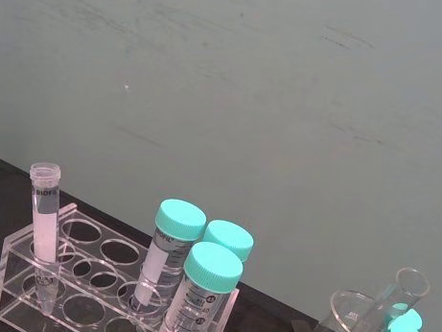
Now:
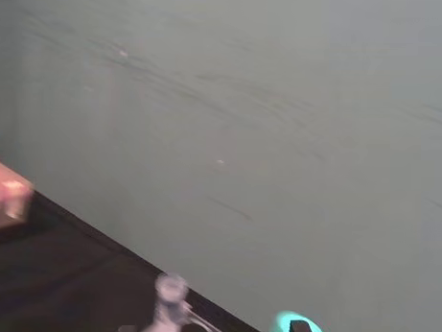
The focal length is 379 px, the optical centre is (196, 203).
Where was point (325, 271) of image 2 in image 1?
[231, 194]
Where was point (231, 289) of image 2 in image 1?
[143, 219]
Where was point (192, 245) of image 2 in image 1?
[101, 177]
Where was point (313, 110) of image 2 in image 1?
[217, 32]
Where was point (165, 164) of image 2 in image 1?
[67, 91]
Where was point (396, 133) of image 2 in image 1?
[294, 56]
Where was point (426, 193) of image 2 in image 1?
[319, 115]
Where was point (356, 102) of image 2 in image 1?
[257, 23]
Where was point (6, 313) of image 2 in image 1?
out of view
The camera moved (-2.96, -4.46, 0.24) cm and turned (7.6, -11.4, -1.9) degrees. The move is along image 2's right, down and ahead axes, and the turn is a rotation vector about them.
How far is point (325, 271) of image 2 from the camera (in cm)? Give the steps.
In image 1: (231, 194)
Lens distortion: small
With the camera's turn undone = (231, 194) rotated by (-7.6, 11.4, 1.9) degrees = (310, 248)
Parallax in y = 248 − 271 = -23 px
Pixels from centre = 248 − 203 = 45 px
Depth = (focal length × move down − pixels from centre × move ahead) ÷ parallax = (379 × (-4.46) − 45 × 0.24) ÷ (-23) = (-1690.34 − 10.8) ÷ (-23) = -1701.14 ÷ (-23) = 74.0 cm
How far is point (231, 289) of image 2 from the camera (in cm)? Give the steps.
In image 1: (143, 219)
Lens distortion: small
With the camera's turn undone = (143, 219) rotated by (-7.6, 11.4, 1.9) degrees = (217, 269)
Parallax in y = 269 − 289 = -20 px
Pixels from centre = 269 − 203 = 66 px
Depth = (focal length × move down − pixels from centre × move ahead) ÷ parallax = (379 × (-4.46) − 66 × 0.24) ÷ (-20) = (-1690.34 − 15.84) ÷ (-20) = -1706.18 ÷ (-20) = 85.3 cm
